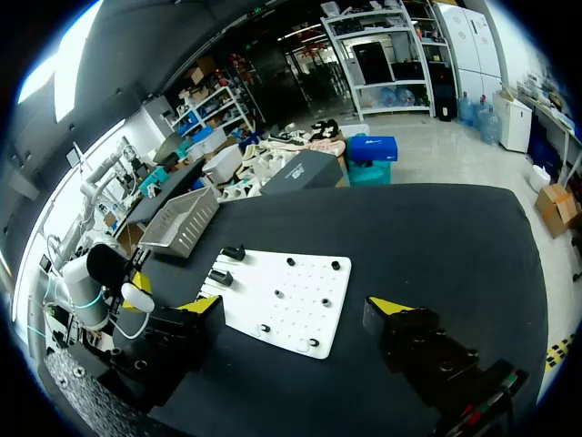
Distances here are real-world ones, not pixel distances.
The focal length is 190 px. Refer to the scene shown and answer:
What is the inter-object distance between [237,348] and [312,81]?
4.21 meters

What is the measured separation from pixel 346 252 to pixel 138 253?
0.37 meters

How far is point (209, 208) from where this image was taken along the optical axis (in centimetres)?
57.6

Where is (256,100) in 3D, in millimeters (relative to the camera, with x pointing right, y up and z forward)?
(-744, 2503, 3095)

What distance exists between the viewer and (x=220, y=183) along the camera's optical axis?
5.788 ft

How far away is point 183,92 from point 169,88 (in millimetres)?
1106

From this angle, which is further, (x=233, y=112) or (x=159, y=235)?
(x=233, y=112)

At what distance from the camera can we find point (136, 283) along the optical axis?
19.5 centimetres

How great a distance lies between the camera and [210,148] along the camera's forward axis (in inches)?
91.73

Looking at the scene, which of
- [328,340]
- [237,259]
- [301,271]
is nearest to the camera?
[328,340]

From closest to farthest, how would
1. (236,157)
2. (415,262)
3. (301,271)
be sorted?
(415,262)
(301,271)
(236,157)

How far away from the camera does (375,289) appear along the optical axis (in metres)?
0.25

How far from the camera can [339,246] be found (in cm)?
32.4

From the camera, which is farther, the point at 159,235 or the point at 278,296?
the point at 159,235

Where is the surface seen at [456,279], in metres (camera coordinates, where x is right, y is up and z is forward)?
(0.232, -0.072, 0.195)

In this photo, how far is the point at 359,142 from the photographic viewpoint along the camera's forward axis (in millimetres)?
1176

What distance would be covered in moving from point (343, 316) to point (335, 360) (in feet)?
0.21

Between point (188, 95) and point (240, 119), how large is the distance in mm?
1375

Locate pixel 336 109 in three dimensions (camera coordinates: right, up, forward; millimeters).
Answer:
(822, 2333, 3181)

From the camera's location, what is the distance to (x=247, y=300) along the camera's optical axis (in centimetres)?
31.2

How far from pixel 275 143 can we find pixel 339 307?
113.1 cm

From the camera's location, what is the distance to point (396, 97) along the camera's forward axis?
2.08 meters

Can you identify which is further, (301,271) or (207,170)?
(207,170)
